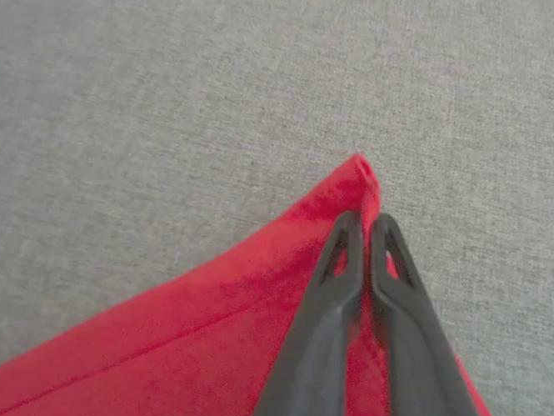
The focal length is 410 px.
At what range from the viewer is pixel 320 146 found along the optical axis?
0.492ft

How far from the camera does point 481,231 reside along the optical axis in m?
0.13

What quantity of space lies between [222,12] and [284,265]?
0.12 m

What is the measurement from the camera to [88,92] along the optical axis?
166 mm

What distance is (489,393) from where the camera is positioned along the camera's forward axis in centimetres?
11.7

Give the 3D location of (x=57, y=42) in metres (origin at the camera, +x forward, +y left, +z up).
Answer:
(0.177, 0.087, 0.067)

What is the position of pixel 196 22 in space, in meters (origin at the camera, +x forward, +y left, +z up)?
(0.176, 0.033, 0.078)

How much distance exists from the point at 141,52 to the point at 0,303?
10.1 cm

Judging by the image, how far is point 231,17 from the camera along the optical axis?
176 millimetres

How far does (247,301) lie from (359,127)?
7.5cm

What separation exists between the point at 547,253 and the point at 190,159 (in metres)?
0.13

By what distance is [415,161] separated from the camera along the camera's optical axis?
0.475ft

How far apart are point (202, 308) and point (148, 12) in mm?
127

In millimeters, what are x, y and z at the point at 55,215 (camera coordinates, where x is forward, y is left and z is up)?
(149, 72, -2)

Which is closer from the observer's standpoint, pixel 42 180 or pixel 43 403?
pixel 43 403

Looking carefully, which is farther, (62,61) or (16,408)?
(62,61)

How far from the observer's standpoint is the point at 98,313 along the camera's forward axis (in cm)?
13.7

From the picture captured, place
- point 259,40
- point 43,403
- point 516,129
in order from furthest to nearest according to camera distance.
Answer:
point 259,40 > point 516,129 > point 43,403

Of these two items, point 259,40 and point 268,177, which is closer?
point 268,177

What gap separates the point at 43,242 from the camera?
0.15 metres

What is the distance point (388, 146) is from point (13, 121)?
13.8 cm

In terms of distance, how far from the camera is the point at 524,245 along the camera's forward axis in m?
0.13

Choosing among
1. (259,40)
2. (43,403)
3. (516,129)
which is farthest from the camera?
(259,40)
